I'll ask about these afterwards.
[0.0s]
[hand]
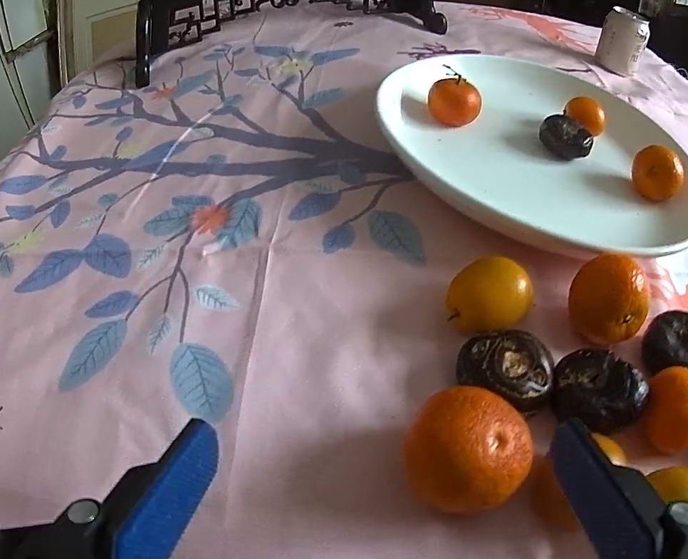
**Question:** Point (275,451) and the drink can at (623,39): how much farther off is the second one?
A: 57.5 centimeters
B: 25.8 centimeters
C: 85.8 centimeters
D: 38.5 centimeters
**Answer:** B

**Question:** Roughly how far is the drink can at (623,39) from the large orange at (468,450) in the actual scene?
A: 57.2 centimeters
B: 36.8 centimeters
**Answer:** A

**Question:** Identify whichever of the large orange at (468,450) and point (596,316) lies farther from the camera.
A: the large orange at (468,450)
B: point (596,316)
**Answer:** B

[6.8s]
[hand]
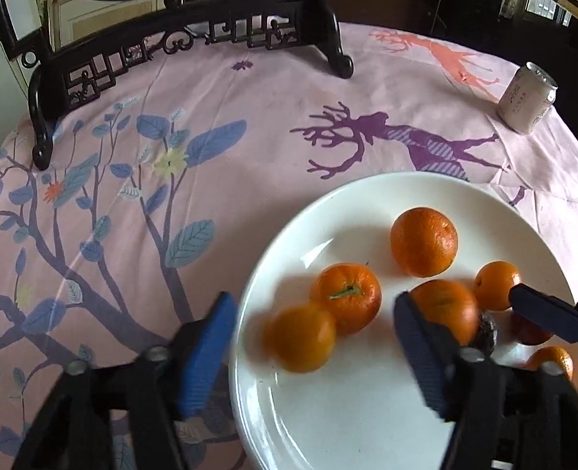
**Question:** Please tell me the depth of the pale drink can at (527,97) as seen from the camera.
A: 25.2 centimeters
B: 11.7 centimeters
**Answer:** A

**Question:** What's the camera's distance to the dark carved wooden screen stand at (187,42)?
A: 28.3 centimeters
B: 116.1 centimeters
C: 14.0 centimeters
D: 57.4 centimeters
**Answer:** A

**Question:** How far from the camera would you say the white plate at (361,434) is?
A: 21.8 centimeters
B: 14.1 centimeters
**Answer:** B

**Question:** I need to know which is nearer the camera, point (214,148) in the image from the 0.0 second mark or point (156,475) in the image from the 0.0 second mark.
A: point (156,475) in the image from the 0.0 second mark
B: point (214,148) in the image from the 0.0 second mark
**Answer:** A

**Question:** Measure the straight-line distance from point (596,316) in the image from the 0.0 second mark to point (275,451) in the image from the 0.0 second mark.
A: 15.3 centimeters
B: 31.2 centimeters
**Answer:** A

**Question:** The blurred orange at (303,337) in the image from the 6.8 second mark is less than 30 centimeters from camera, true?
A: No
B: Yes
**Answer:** B

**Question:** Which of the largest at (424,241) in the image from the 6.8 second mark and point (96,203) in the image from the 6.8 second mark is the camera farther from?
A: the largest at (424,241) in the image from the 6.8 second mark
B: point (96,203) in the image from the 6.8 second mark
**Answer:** B

